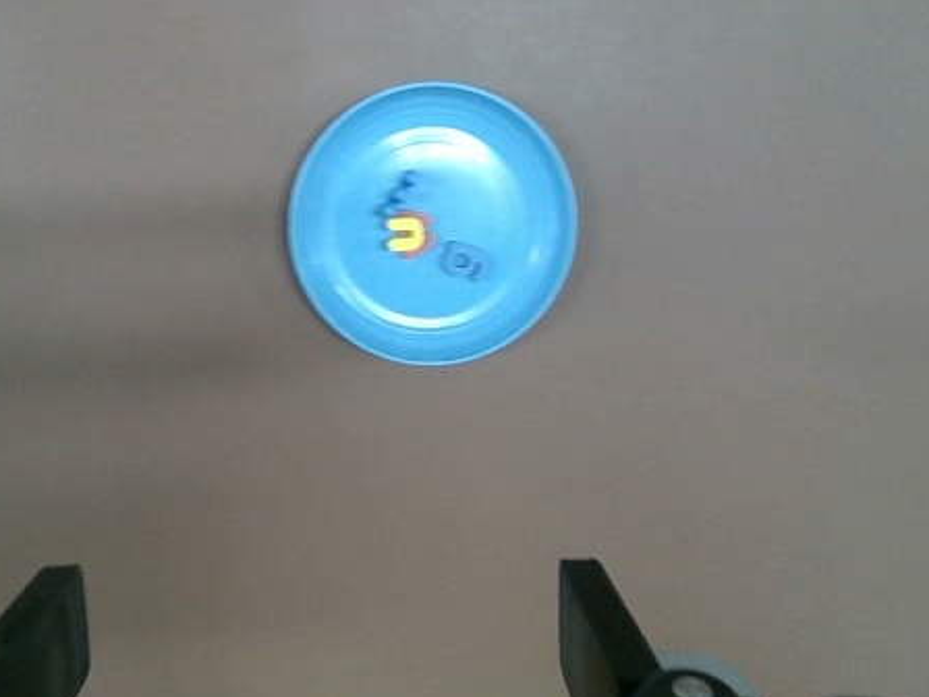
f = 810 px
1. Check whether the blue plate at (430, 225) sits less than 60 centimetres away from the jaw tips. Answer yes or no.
Yes
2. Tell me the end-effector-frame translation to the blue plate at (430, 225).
Right: 5.2 centimetres / up: 5.2 centimetres / forward: 41.8 centimetres
